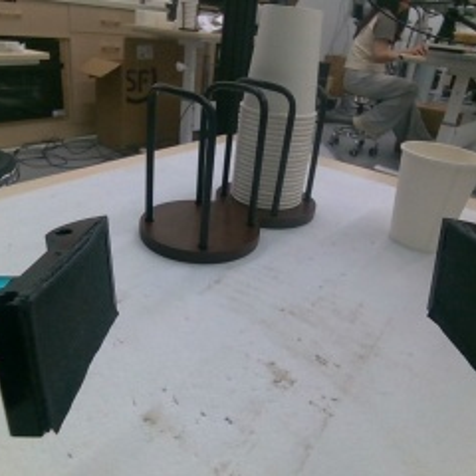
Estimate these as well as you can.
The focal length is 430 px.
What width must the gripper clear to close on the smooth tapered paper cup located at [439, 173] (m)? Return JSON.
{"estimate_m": 0.059}
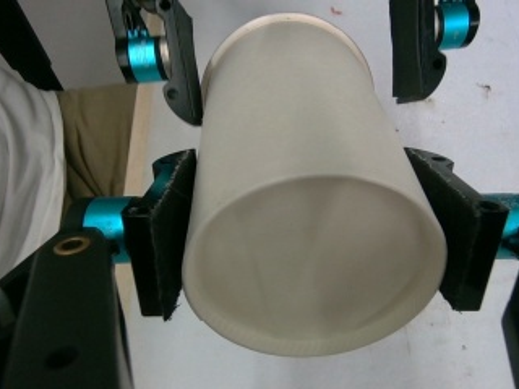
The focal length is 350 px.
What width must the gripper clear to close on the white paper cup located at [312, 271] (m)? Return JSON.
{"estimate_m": 0.050}
